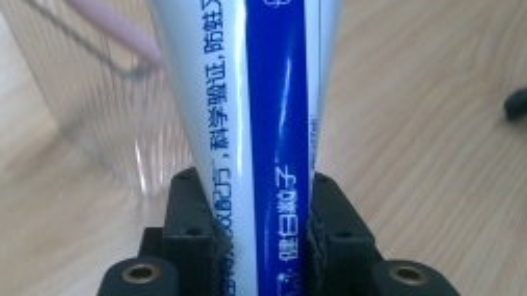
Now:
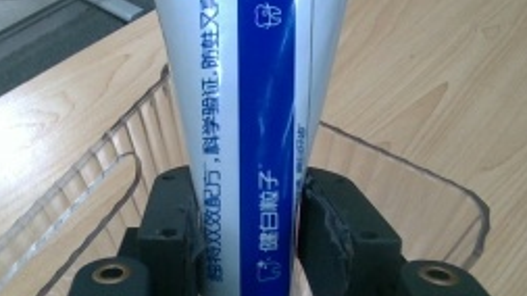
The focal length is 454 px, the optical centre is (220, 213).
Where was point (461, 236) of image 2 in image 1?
hidden
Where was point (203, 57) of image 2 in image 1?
moved
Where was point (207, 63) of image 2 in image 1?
moved
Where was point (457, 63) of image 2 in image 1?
out of view
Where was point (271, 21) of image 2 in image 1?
moved
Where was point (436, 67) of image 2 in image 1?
out of view
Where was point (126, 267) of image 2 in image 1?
on the gripper
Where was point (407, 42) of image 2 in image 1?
out of view
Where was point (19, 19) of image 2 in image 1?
out of view
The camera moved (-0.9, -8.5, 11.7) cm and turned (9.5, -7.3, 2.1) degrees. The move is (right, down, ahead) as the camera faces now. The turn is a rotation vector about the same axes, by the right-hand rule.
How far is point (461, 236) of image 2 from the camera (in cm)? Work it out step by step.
In image 1: hidden, so can't triangulate
Estimated depth ~ 22.1 cm
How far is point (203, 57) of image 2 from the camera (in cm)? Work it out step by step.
In image 1: it moved, so can't triangulate
Estimated depth ~ 8.5 cm
